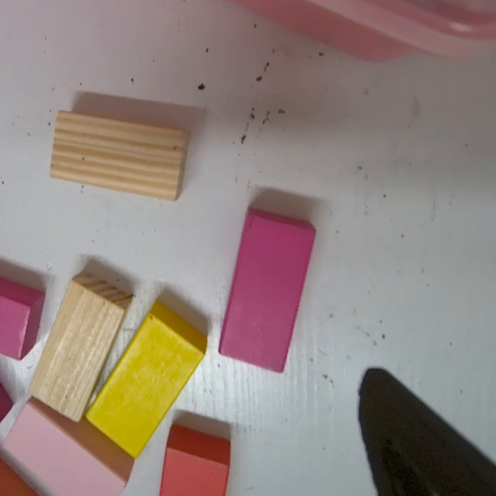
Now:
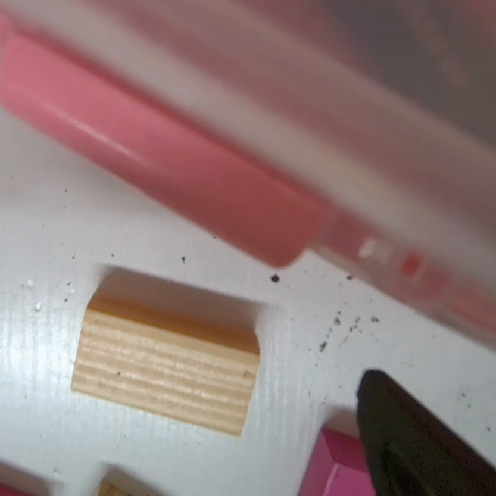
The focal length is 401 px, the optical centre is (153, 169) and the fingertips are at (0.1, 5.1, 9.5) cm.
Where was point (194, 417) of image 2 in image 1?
[141, 188]
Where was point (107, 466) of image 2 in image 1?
[86, 258]
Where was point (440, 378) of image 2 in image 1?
[339, 155]
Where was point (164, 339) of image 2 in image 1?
[113, 127]
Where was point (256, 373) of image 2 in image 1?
[187, 156]
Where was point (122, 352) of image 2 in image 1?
[84, 141]
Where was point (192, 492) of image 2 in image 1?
[151, 273]
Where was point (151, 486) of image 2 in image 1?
[120, 272]
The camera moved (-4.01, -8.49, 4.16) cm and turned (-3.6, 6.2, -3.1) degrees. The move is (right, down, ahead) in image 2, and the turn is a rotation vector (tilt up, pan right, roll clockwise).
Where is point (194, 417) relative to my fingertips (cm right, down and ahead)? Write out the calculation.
Match in image 1: (141, 188)
Lens distortion: small
Without the rotation = (141, 188) rotated by (3.6, -6.2, 3.1) degrees = (97, 161)
Disparity in y = 161 - 417 = -256 px
Pixels from centre = 161 - 169 = -8 px
Depth = (focal length · move down - pixels from centre · move ahead) / disparity = (401 · (-8.49) - (-8) · 4.16) / (-256) = (-3404.49 - (-33.28)) / (-256) = -3371.21 / (-256) = 13.2 cm
Right of the camera ≈ 1.4 cm
Down from the camera ≈ 7.6 cm
From the fingertips = (right, down, depth) - fingertips = (1.4, 7.6, 13.2) - (0.1, 5.1, 9.5) = (1.3, 2.5, 3.7) cm
Between the fingers? no
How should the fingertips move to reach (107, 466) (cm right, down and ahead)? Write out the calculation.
Match in image 1: (86, 258)
Lens distortion: small
Without the rotation = (86, 258) rotated by (3.6, -6.2, 3.1) degrees = (37, 229)
Disparity in y = 229 - 466 = -237 px
Pixels from centre = 229 - 169 = 60 px
Depth = (focal length · move down - pixels from centre · move ahead) / disparity = (401 · (-8.49) - 60 · 4.16) / (-237) = (-3404.49 - 249.6) / (-237) = -3654.09 / (-237) = 15.4 cm
Right of the camera ≈ -1.8 cm
Down from the camera ≈ 10.7 cm
From the fingertips = (right, down, depth) - fingertips = (-1.8, 10.7, 15.4) - (0.1, 5.1, 9.5) = (-1.9, 5.6, 5.9) cm
Between the fingers? no
